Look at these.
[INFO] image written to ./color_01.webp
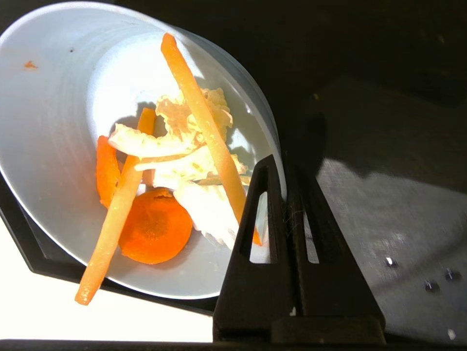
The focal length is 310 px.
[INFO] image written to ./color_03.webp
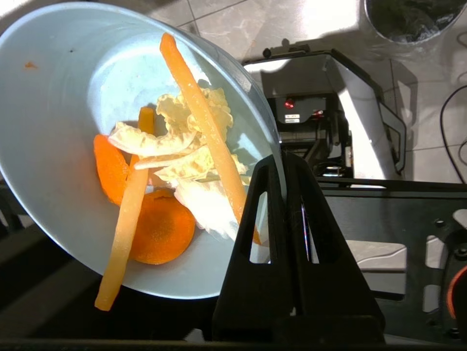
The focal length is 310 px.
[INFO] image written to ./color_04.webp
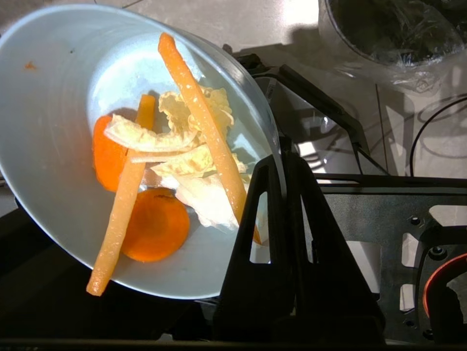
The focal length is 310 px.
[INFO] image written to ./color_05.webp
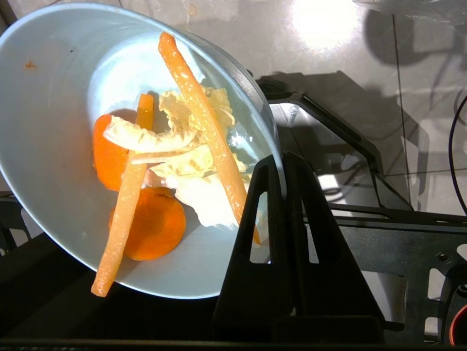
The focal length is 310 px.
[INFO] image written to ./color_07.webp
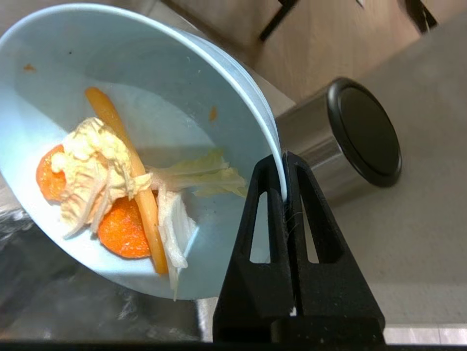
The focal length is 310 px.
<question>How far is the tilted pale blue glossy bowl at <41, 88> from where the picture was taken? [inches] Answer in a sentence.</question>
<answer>In camera coordinates, the tilted pale blue glossy bowl at <41, 88> has a depth of 5.3 inches.</answer>
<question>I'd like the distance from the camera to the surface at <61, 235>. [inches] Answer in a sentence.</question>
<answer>The distance from the camera to the surface at <61, 235> is 6.1 inches.</answer>
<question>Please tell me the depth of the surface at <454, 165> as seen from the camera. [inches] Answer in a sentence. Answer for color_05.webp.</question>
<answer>The surface at <454, 165> appears at a camera distance of 26.8 inches.</answer>
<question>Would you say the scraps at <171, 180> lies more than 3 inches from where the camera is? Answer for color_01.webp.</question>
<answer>Yes</answer>
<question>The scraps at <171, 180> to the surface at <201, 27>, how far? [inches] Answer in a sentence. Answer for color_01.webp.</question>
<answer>In the real scene, the scraps at <171, 180> and the surface at <201, 27> are separated by 3.1 inches, point to point.</answer>
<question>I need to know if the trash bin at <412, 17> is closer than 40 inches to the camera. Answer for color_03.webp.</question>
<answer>Yes</answer>
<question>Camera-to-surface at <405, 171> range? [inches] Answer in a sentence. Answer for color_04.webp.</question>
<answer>From where the picture was taken, the surface at <405, 171> is about 29.5 inches away.</answer>
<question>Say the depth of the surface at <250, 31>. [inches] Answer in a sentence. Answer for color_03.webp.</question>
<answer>The surface at <250, 31> lies at roughly 44.0 inches from the camera.</answer>
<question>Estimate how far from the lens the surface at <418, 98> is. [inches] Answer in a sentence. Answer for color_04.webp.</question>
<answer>The z-distance from the camera to the surface at <418, 98> is 25.8 inches.</answer>
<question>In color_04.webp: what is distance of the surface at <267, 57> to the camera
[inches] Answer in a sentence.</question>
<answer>The range from the camera to the surface at <267, 57> is 29.3 inches.</answer>
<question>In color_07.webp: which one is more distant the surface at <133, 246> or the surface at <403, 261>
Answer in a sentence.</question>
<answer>Depth comparison of the surface at <133, 246> and the surface at <403, 261>: the farther is the surface at <403, 261>.</answer>
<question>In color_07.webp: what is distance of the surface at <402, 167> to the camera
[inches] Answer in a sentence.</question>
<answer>From the look of it, the surface at <402, 167> is 24.0 inches from the camera.</answer>
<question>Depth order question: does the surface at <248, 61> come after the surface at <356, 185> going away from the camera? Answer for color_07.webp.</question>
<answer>Yes</answer>
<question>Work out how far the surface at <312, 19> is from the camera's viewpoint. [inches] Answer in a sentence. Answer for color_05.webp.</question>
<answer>Looking through the camera, the surface at <312, 19> is about 26.6 inches away.</answer>
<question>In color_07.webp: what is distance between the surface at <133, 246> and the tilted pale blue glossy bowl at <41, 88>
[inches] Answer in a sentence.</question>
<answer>A straight line from the surface at <133, 246> to the tilted pale blue glossy bowl at <41, 88> would be 3.2 inches long.</answer>
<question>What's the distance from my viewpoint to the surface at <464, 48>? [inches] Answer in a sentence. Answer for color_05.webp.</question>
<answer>From where the picture was taken, the surface at <464, 48> is about 22.8 inches away.</answer>
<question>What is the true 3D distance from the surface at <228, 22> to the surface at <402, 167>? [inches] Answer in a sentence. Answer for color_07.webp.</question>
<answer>A string stretched from the surface at <228, 22> to the surface at <402, 167> would measure 29.4 inches.</answer>
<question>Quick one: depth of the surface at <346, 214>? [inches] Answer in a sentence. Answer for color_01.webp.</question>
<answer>Relative to the camera, the surface at <346, 214> sits at a depth of 6.9 inches.</answer>
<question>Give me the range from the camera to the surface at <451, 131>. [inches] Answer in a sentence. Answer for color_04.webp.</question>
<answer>The surface at <451, 131> is at a depth of 26.0 inches.</answer>
